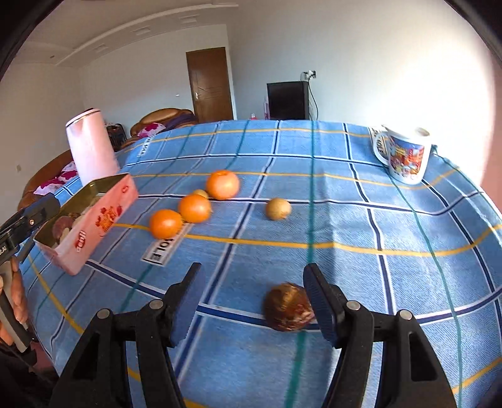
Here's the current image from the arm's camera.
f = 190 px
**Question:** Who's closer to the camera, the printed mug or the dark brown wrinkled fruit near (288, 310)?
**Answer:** the dark brown wrinkled fruit

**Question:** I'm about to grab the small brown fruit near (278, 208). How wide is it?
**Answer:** around 2.9 cm

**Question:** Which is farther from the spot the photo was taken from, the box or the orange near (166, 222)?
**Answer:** the box

